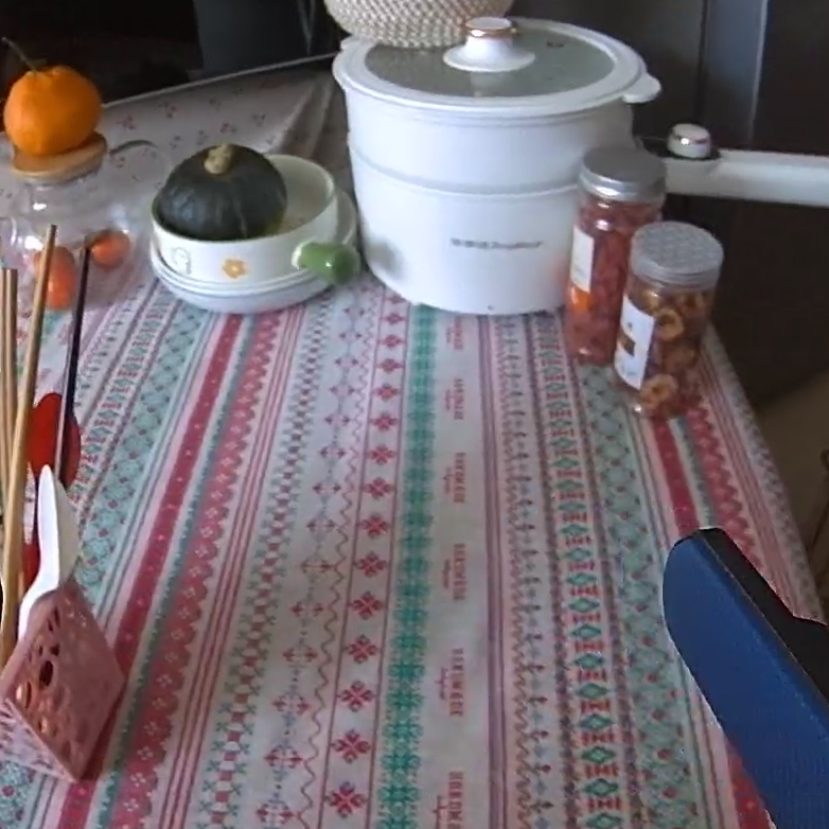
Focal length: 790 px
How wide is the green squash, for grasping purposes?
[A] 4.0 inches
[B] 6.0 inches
A
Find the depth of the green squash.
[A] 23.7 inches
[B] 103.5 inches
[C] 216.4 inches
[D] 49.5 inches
A
